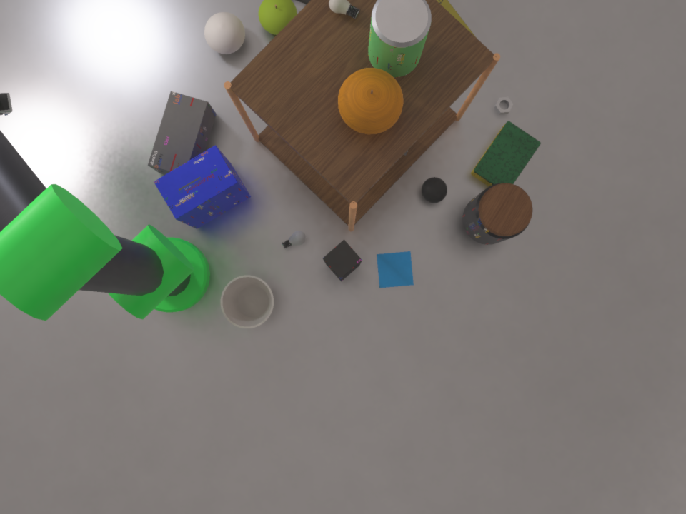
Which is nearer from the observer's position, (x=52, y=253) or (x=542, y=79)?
(x=52, y=253)

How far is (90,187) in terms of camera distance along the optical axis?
4.145 feet

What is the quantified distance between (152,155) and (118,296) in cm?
26.4

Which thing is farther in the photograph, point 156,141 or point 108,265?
point 156,141

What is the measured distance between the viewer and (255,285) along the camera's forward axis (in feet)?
4.074

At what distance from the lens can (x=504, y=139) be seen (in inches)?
48.50

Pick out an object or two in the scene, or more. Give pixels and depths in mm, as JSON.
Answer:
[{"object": "box", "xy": [181, 132], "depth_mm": 1188}, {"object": "ball", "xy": [434, 190], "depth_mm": 1220}]

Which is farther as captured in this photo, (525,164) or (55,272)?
(525,164)

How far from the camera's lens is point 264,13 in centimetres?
122.4

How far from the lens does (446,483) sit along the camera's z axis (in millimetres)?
1236

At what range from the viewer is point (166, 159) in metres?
1.186

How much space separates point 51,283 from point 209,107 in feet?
1.842

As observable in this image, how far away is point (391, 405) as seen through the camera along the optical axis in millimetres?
1243

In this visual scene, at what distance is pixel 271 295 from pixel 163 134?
30.7cm

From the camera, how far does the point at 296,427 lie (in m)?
1.242

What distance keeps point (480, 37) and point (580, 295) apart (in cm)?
46.9

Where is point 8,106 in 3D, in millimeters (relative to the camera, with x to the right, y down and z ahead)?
(-458, -206, 1027)

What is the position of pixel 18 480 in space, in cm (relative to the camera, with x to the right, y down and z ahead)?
(-53.5, 37.0, 123.8)
